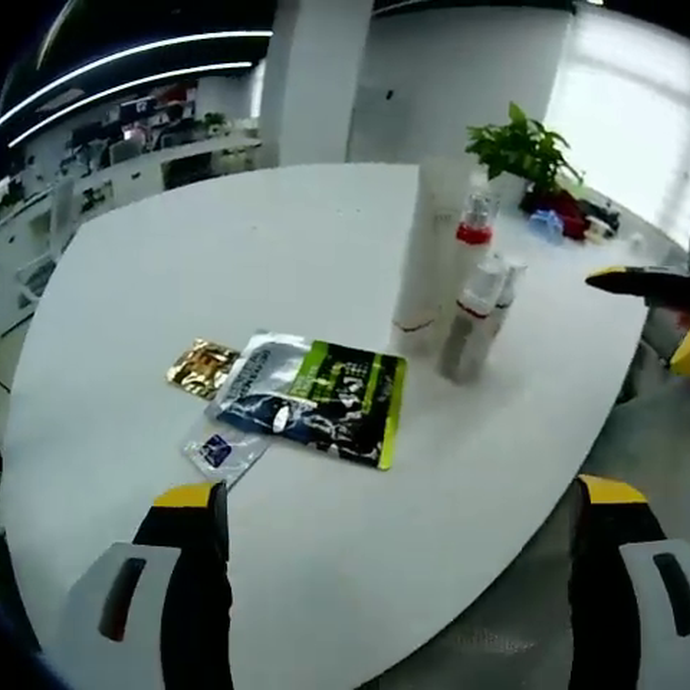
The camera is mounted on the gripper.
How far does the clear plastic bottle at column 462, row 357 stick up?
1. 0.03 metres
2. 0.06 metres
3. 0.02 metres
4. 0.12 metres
4.
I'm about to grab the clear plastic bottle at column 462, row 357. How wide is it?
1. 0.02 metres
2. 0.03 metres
2.
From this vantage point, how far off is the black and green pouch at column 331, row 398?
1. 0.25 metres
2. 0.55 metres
1.
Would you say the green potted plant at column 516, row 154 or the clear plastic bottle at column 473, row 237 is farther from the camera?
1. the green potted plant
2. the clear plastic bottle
1.
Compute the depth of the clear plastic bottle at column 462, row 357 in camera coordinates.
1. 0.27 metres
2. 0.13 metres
1.
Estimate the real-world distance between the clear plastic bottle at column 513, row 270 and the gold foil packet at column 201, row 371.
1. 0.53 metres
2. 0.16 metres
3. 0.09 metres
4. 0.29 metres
4.
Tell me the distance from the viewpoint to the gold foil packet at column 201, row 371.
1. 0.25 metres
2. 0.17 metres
1.
